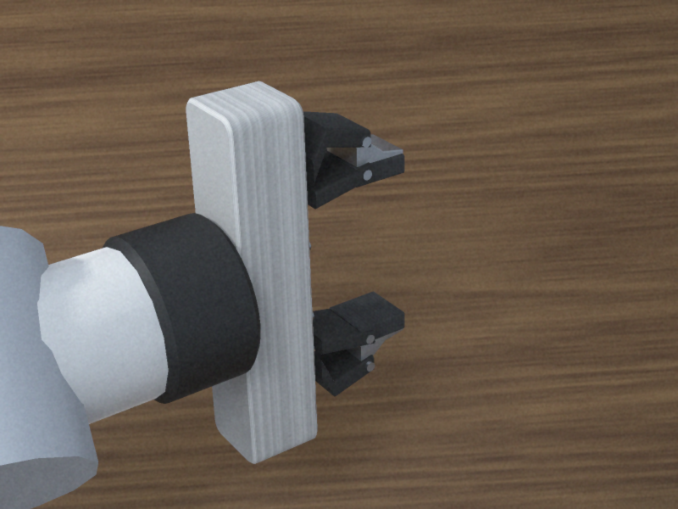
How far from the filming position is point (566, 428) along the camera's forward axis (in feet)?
2.219

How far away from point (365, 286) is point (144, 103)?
186 millimetres

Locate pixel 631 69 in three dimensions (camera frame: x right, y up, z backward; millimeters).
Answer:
(191, 121, -763)

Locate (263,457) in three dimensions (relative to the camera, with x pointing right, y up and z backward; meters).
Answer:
(-0.034, -0.090, -0.517)

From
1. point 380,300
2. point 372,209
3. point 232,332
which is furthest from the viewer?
point 372,209

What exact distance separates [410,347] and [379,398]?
0.036m

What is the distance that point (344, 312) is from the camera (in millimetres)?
542

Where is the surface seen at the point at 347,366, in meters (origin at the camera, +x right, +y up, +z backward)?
(0.004, -0.052, -0.538)

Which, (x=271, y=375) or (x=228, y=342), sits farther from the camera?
(x=271, y=375)

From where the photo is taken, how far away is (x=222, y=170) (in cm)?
45.6

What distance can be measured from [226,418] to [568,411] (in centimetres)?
24.0

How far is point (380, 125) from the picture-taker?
743mm

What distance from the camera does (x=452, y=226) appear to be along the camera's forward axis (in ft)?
2.361

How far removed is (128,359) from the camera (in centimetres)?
43.9

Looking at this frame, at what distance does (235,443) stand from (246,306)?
95 millimetres

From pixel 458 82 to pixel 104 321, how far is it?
386mm

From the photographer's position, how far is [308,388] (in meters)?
0.516

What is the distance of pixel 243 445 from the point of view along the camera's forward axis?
519 mm

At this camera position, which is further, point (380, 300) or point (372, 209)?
point (372, 209)

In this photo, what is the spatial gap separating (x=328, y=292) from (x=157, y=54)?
196 mm

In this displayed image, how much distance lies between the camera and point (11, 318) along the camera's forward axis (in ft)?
1.362

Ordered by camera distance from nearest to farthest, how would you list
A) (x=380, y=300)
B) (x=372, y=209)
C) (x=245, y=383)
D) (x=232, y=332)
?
(x=232, y=332)
(x=245, y=383)
(x=380, y=300)
(x=372, y=209)

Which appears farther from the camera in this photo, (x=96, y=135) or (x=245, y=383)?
(x=96, y=135)
